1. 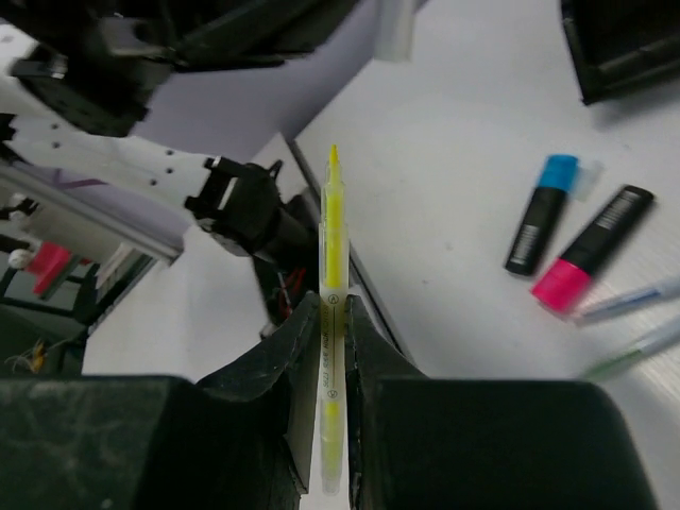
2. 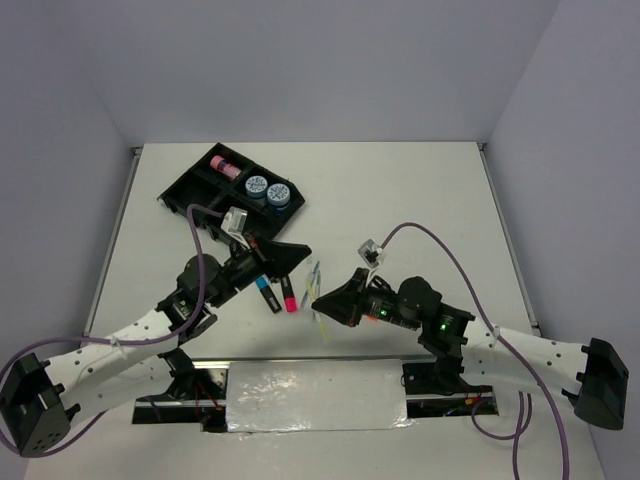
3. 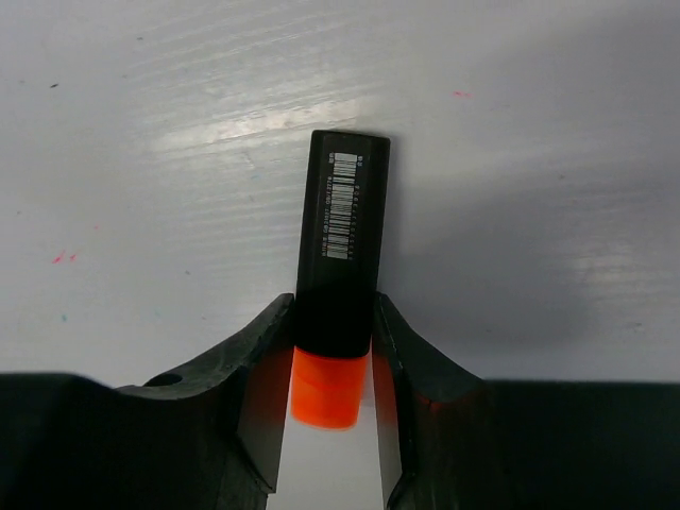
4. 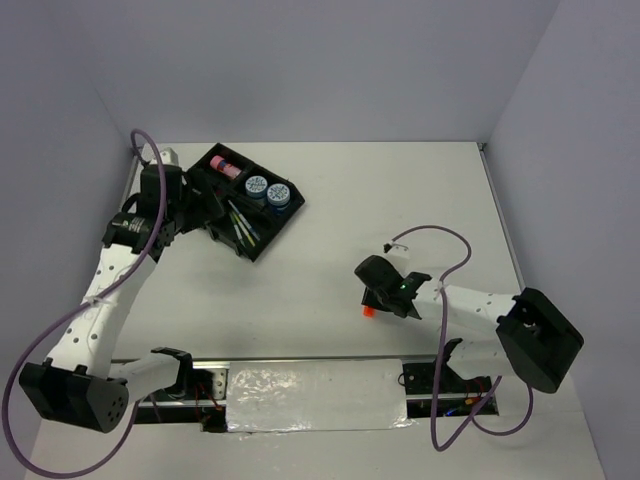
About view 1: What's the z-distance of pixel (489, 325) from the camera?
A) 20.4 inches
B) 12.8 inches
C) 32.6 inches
B) 12.8 inches
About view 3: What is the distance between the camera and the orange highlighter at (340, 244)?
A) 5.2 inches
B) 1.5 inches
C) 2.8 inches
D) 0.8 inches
A) 5.2 inches
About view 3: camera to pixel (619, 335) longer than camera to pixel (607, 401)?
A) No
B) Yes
B) Yes
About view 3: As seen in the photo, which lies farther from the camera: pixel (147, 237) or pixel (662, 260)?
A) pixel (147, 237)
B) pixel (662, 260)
A) pixel (147, 237)
